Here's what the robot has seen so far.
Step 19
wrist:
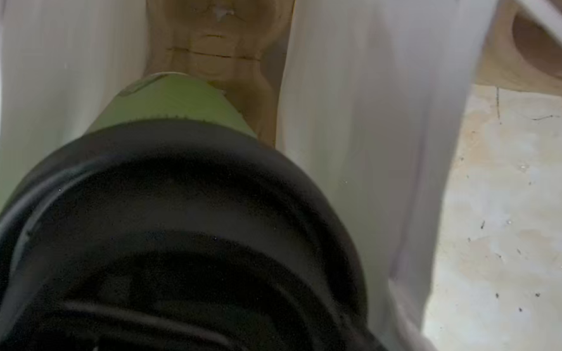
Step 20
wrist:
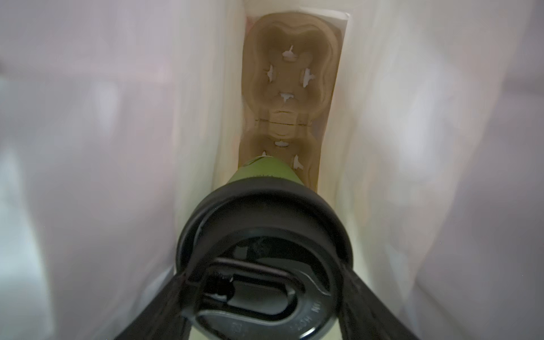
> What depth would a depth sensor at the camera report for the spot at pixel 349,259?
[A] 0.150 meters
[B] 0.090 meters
B
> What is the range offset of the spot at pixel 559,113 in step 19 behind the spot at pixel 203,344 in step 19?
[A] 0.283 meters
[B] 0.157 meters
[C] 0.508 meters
A
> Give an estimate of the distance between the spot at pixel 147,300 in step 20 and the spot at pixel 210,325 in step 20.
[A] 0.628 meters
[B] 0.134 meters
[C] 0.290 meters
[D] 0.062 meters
B
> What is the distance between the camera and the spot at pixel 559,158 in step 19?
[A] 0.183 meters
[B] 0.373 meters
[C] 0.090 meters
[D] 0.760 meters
B
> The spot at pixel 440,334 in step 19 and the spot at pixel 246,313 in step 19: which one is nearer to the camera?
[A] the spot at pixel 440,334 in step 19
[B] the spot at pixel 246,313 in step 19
B
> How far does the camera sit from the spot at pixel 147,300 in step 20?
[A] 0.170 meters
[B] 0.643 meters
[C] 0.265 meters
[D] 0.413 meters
A
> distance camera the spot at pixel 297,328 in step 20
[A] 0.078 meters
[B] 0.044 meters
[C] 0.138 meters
A
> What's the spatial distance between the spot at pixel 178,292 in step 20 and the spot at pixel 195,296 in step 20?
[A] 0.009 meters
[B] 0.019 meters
A
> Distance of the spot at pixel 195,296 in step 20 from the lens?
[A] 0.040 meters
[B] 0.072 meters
B
